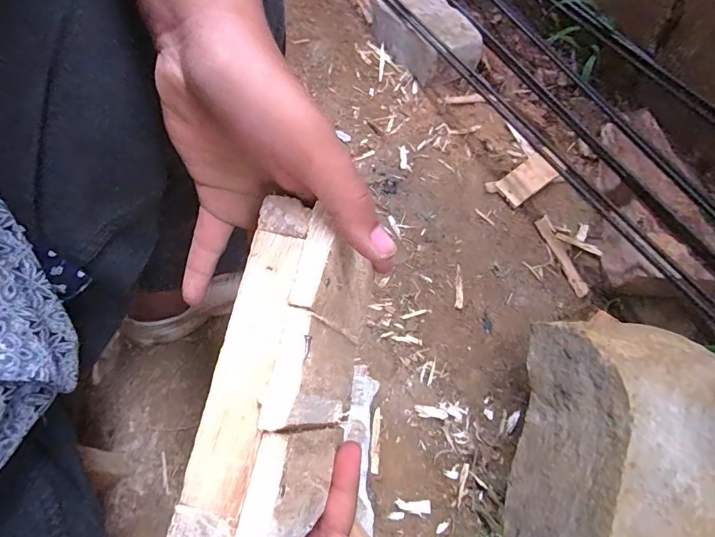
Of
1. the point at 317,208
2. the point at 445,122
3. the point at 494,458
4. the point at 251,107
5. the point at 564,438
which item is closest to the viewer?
the point at 251,107

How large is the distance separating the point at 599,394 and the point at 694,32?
0.615m

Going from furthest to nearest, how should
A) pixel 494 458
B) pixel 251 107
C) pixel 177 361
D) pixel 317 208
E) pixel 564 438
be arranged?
pixel 177 361 → pixel 494 458 → pixel 564 438 → pixel 317 208 → pixel 251 107

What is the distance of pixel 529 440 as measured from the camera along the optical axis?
0.430 meters

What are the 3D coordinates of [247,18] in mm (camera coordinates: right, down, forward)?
(-46, -106, 181)

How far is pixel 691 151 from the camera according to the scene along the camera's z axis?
0.678m

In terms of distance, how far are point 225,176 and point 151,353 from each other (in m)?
0.447

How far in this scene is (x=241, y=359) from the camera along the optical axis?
18.4 centimetres

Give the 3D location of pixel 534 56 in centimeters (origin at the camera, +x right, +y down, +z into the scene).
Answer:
(34.5, -41.3, 83.6)

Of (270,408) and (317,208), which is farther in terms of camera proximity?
(317,208)

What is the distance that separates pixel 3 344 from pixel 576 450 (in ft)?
1.430

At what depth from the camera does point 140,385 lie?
1.864 feet

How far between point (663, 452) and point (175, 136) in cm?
41.2

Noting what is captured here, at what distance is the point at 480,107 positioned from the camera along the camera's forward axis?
2.570 ft

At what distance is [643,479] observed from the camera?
329 mm

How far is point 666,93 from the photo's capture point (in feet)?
2.269

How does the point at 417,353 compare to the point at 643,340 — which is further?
the point at 417,353

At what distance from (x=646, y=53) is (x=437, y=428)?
0.699 meters

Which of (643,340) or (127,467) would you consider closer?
(643,340)

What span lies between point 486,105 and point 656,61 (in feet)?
0.884

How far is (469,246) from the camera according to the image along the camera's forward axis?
2.108 feet

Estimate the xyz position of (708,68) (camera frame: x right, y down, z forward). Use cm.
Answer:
(52.1, -29.7, 63.6)

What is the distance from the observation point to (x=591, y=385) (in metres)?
0.399
